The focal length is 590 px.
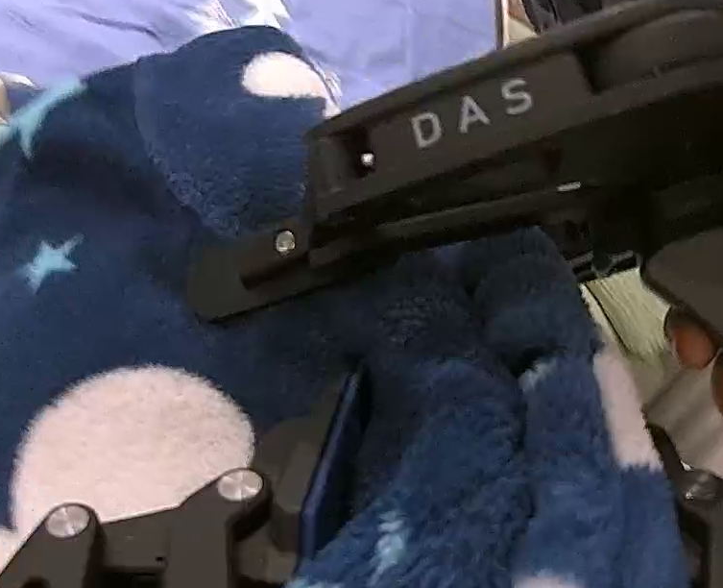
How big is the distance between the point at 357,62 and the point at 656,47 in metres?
1.000

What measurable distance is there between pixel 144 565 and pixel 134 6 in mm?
846

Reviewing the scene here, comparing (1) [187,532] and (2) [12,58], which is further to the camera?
(2) [12,58]

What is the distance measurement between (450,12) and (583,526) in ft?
4.124

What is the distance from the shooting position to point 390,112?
0.292 feet

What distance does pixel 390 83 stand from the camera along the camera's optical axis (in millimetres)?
1030

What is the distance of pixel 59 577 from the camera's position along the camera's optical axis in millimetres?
67

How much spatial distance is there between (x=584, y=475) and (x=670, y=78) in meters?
0.058

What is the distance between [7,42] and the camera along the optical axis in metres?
0.584

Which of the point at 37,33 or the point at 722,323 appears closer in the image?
the point at 722,323

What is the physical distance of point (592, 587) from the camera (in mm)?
67

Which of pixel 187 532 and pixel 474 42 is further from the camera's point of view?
pixel 474 42

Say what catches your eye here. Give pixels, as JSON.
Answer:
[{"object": "navy fleece garment", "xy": [476, 513]}]

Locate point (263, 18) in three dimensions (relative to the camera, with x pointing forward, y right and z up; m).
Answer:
(0.889, -0.175, 0.443)

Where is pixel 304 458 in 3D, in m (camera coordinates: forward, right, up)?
(0.093, -0.010, -0.027)

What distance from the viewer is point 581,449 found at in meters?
0.081

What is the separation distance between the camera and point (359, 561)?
7.7 cm

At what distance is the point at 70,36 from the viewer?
647 mm
